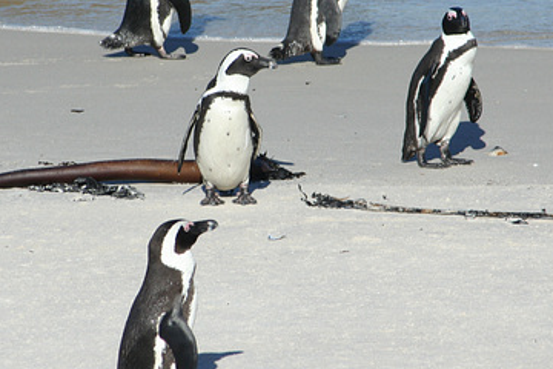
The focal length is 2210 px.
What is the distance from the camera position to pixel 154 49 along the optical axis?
15635 millimetres

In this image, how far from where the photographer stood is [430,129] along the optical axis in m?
9.80

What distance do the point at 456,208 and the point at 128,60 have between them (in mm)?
7109

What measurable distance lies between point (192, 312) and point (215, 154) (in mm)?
3066

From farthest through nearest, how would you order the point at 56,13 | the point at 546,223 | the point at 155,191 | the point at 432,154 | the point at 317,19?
the point at 56,13 → the point at 317,19 → the point at 432,154 → the point at 155,191 → the point at 546,223

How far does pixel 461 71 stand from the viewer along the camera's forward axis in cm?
983

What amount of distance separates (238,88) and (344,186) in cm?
56

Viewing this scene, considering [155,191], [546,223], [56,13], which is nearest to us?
[546,223]

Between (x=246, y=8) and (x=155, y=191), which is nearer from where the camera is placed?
(x=155, y=191)

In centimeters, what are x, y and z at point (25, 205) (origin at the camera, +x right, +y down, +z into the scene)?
(-92, 8, 806)

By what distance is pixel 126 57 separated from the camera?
49.8ft

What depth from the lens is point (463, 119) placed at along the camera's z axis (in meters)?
11.5

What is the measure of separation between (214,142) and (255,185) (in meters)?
0.55

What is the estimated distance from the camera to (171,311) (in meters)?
5.15

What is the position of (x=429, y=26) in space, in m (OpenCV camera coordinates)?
(1.14, -1.17, 16.43)

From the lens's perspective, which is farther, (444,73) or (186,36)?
(186,36)

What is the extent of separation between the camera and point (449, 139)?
10.0 meters

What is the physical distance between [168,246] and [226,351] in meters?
0.46

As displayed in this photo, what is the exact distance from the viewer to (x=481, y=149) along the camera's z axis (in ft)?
34.0

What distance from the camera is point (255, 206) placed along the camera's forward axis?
8.28 meters

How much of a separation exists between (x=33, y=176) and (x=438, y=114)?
2099mm

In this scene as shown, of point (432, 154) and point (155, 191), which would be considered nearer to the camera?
point (155, 191)

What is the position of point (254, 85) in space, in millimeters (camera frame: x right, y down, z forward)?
(-134, -596, 13288)
